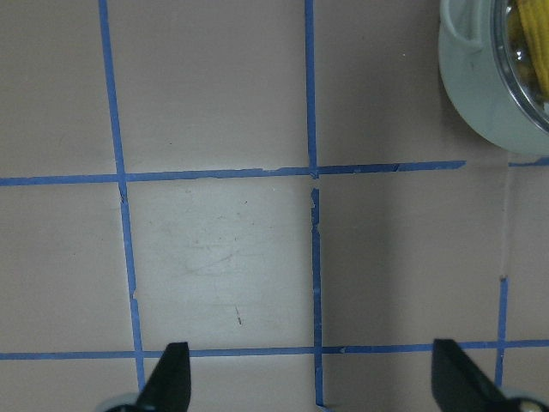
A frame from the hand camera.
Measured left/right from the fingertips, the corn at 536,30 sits 0.24 m to the right.
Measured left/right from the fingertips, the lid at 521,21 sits 0.23 m to the right.
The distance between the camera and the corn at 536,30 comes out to 0.38 m.
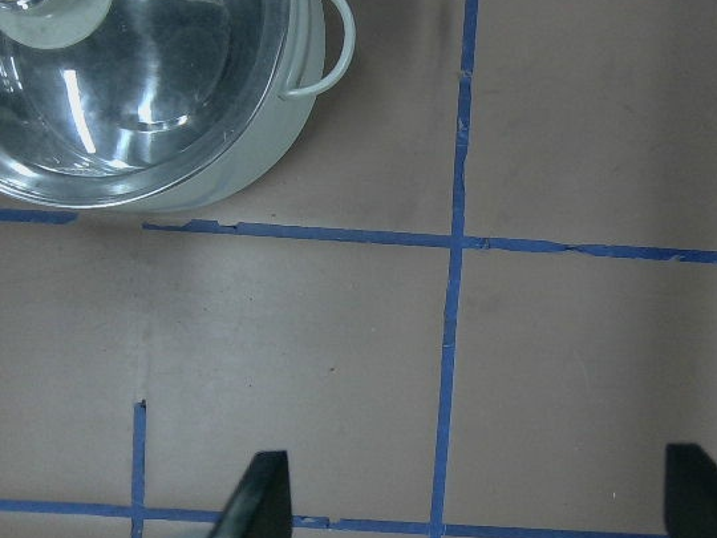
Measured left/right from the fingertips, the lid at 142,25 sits 0.19 m to the left.
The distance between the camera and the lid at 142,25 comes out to 0.38 m.
